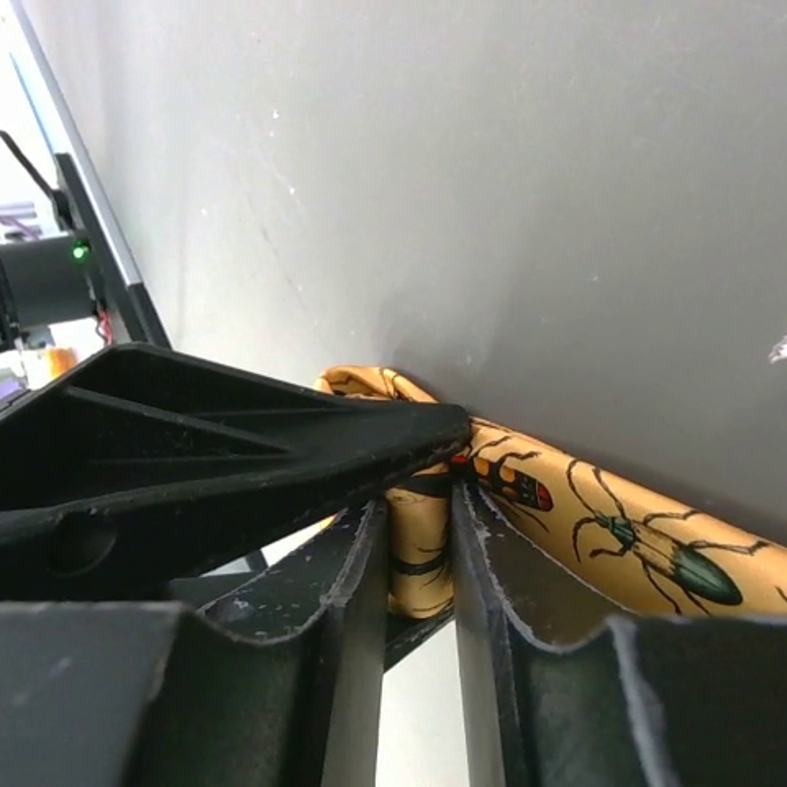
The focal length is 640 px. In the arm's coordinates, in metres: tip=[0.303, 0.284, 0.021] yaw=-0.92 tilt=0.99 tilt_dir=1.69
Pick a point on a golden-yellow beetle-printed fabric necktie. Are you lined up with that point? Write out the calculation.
Golden-yellow beetle-printed fabric necktie: at (653, 553)
Spot straight below the gripper: (450, 475)
Error right in the picture ≈ 0.061 m
Error up in the picture ≈ 0.023 m (as if seen from straight overhead; perspective puts the point's pixel below the landing spot)
Picture right, in the arm's axes = (cos(yaw), sin(yaw)) = (cos(-0.92), sin(-0.92)) = (0.606, -0.796)
Picture up, in the arm's axes = (-sin(yaw), cos(yaw)) = (0.796, 0.606)
Move = error right * picture right + error up * picture up = 0.061 * (0.606, -0.796) + 0.023 * (0.796, 0.606) = (0.055, -0.035) m
New position = tip + move = (0.303, 0.284) + (0.055, -0.035) = (0.358, 0.249) m
Length of the move = sqrt(0.055^2 + (-0.035)^2) = 0.065 m
Lined up (within 0.02 m)? 0.065 >= 0.02, so no
